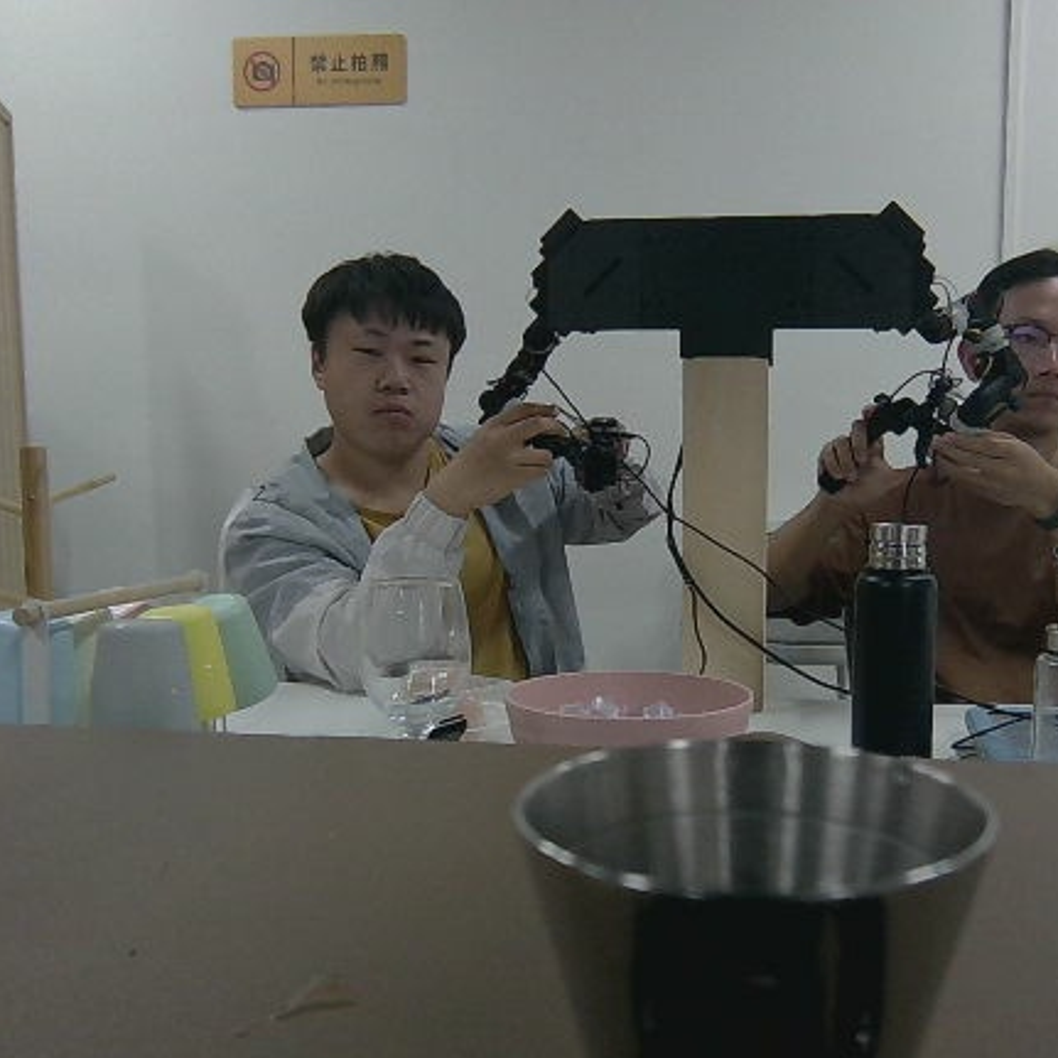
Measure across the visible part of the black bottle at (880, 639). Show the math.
True size ~ 7.1 cm
Edges: (850, 639), (934, 639)
Size in the image = 934 - 850 = 84 px
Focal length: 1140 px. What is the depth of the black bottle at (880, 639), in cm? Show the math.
Distance from the camera = focal length * true size / size in the image = 1140 * 7.1 / 84 = 96.4 cm
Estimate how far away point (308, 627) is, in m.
1.43
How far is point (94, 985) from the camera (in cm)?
37.4
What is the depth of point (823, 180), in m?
2.43
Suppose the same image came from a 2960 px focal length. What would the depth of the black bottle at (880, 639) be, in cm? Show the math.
Distance from the camera = focal length * true size / size in the image = 2960 * 7.1 / 84 = 250.2 cm
